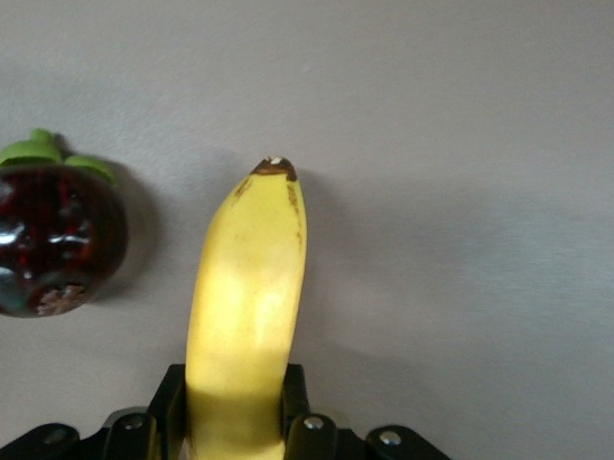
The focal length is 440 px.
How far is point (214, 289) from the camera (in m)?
0.134
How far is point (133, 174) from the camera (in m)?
0.187
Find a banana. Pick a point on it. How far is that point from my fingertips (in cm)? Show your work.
Where the fingertips would meet: pixel (234, 405), depth ≈ 16.4 cm
Banana: pixel (249, 283), depth ≈ 13.1 cm
Ahead = object depth - fingertip depth = 13.1 - 16.4 = -3.3 cm
Right of the fingertips ≈ 0.7 cm
Down from the fingertips ≈ -4.9 cm
Distance = √(ahead² + right² + down²) = √((-3.3)² + 0.7² + (-4.9)²) = 5.9 cm
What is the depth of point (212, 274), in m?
0.135
